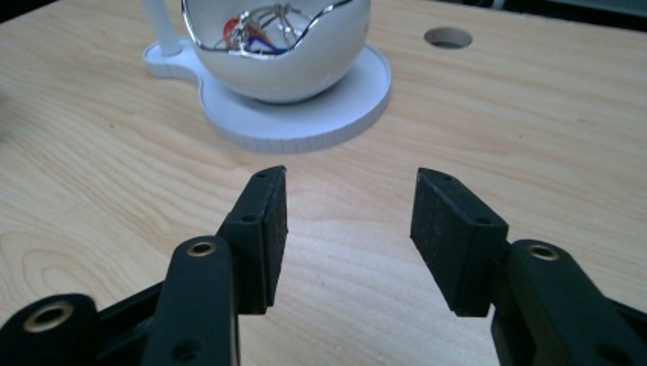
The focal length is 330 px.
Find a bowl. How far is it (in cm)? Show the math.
Location: (272, 63)
Edge pixels: (197, 51), (359, 51)
Size in the image = 359 - 197 = 162 px
True size ~ 11.1 cm
Depth = focal length * true size / size in the image = 330 * 11.1 / 162 = 22.6 cm
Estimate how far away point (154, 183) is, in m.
0.241
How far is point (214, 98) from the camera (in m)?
0.280
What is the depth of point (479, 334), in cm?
16.3
